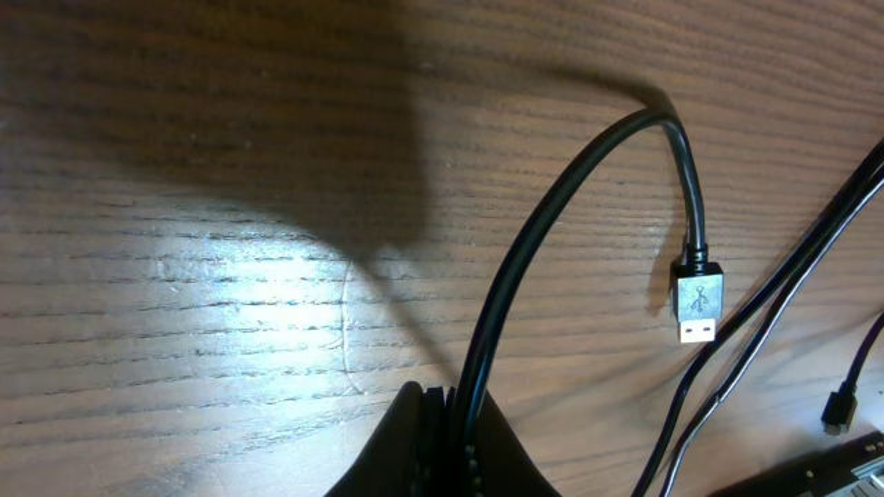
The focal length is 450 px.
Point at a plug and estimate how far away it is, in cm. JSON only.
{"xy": [698, 275], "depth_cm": 15.4}
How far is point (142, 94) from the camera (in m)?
0.071
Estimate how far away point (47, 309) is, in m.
0.084
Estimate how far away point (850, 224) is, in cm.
19.0
